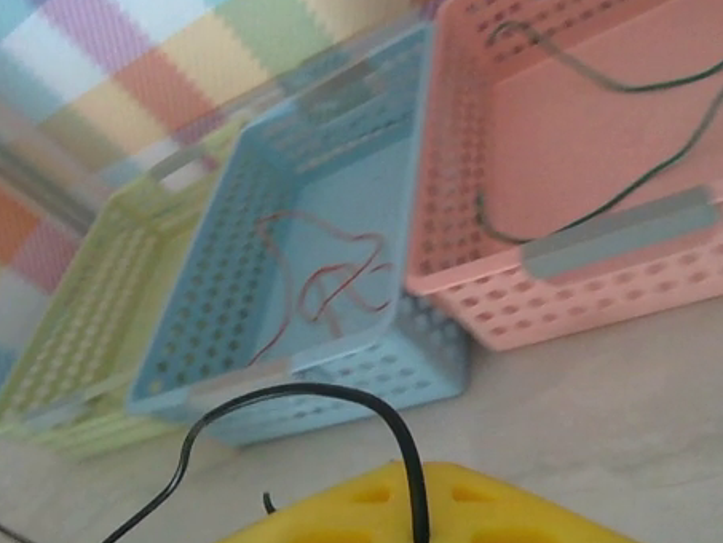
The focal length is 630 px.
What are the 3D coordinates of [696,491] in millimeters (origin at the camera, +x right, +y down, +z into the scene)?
(137, 90, 247)

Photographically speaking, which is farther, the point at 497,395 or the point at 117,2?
the point at 117,2

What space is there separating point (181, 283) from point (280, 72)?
264 mm

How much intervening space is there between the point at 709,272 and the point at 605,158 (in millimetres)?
135

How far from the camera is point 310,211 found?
0.575m

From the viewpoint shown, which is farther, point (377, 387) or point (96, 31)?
point (96, 31)

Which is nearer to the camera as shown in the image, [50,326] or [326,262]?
[326,262]

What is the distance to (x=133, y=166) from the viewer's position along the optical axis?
81.3 cm

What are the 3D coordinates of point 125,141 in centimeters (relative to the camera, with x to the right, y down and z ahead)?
(-28.3, -15.7, 77.5)

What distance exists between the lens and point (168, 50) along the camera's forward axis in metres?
0.640

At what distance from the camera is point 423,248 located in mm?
329

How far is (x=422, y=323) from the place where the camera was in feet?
1.044

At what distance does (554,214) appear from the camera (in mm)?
383

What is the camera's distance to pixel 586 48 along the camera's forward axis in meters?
0.466

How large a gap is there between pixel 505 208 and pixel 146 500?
13.22 inches

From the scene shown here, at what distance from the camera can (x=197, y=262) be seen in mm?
482

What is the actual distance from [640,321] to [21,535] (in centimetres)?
53.3
